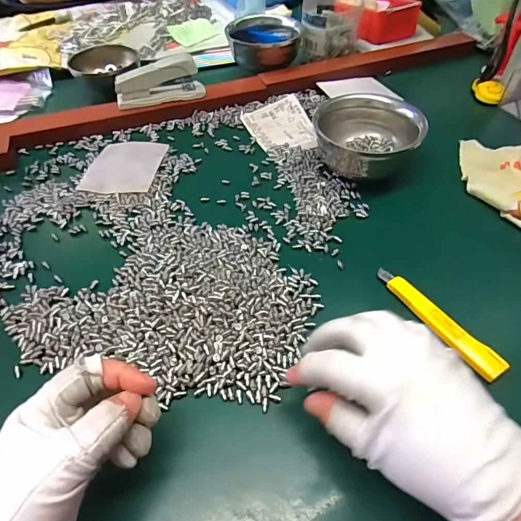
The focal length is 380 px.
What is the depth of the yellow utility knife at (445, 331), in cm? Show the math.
Opposite edges: (380, 268), (499, 377)
Physical size across the line of sight ≈ 14.0 cm
Size in the image = sqrt((499 - 380)^2 + (377 - 268)^2) = 161 px
Distance = focal length * physical size / size in the image = 380 * 14.0 / 161 = 33.0 cm
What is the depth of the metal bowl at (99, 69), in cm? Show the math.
Opposite edges: (67, 62), (115, 99)
Physical size across the line of sight ≈ 10.1 cm
Size in the image = sqrt((115 - 67)^2 + (99 - 62)^2) = 61 px
Distance = focal length * physical size / size in the image = 380 * 10.1 / 61 = 62.9 cm
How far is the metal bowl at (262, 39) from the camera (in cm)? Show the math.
Opposite edges: (225, 34), (300, 34)
Physical size across the line of sight ≈ 12.8 cm
Size in the image = 300 - 225 = 75 px
Distance = focal length * physical size / size in the image = 380 * 12.8 / 75 = 64.9 cm
